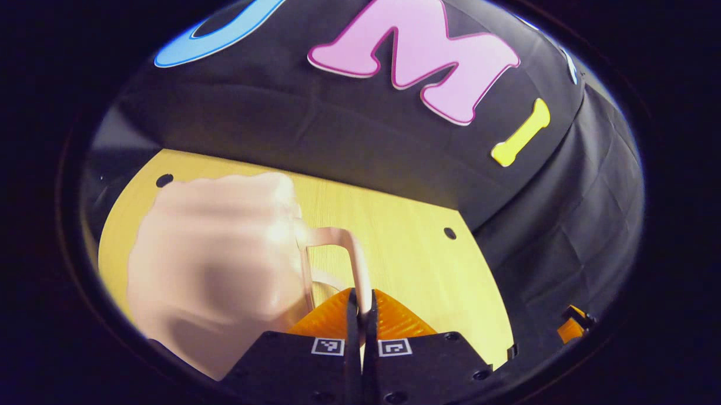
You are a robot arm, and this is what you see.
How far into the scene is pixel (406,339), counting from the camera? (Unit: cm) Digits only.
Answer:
6.1
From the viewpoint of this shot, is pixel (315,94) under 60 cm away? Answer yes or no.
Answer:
yes
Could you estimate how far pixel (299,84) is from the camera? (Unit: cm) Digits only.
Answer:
27.8
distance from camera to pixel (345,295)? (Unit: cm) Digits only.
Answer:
11.8
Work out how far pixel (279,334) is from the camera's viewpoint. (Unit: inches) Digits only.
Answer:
2.4
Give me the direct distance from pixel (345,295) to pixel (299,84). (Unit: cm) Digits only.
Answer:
38.1
